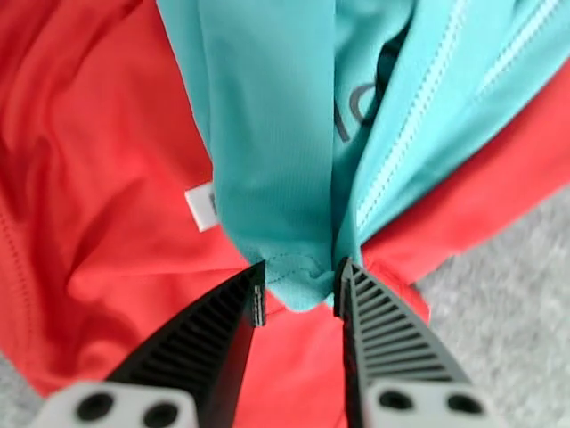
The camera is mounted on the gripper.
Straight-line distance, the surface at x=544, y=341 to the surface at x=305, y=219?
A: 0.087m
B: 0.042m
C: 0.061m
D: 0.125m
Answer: D
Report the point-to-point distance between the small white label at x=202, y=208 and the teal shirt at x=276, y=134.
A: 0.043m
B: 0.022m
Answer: A
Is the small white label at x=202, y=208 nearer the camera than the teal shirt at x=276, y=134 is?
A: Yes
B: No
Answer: B
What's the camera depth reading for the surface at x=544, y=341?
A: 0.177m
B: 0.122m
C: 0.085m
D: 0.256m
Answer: A
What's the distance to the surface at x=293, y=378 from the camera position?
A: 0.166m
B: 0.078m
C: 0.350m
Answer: A
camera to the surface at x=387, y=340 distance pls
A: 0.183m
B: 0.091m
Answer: B
